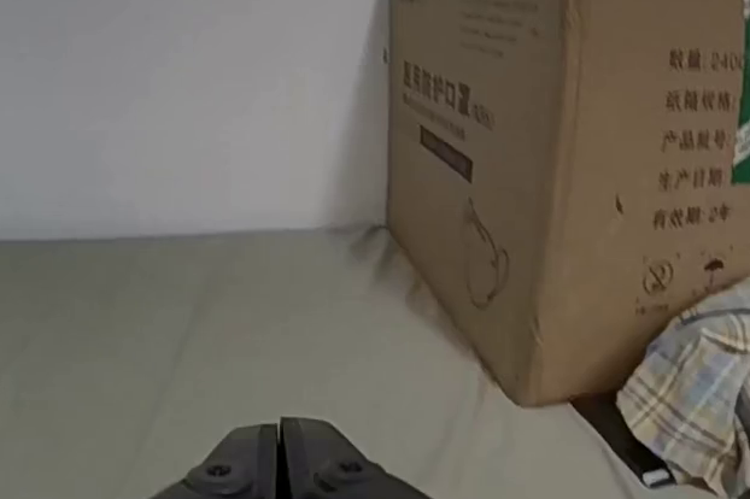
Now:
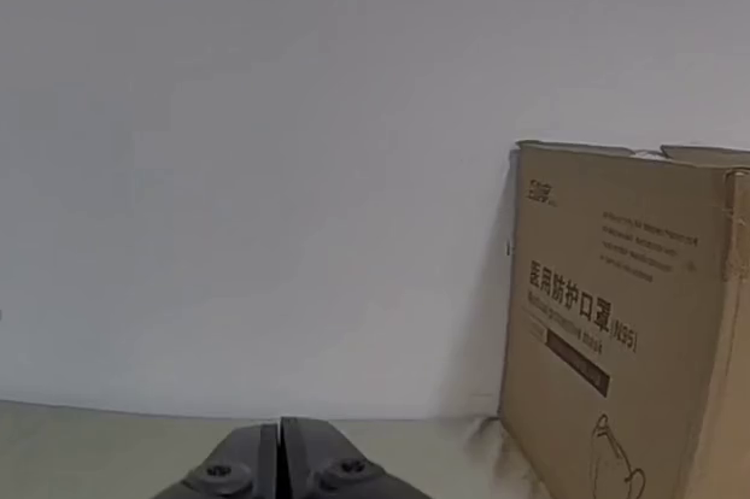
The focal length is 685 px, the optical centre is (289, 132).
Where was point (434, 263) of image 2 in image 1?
[311, 71]
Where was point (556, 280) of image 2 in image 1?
[424, 75]
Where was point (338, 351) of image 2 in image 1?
[221, 163]
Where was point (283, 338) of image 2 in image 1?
[166, 153]
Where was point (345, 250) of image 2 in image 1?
[221, 61]
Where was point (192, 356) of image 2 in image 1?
[79, 178]
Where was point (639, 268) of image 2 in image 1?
[492, 46]
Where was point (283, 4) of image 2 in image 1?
out of view
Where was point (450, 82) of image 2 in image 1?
out of view
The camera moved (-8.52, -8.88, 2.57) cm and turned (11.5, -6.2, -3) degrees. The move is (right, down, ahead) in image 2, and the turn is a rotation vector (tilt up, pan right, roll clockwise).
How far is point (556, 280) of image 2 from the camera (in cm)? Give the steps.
Match in image 1: (424, 75)
Lens distortion: too large to triangulate
Depth by eye ≈ 95.3 cm
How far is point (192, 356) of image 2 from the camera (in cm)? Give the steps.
Match in image 1: (79, 178)
Lens distortion: too large to triangulate
Depth by eye ≈ 115.4 cm
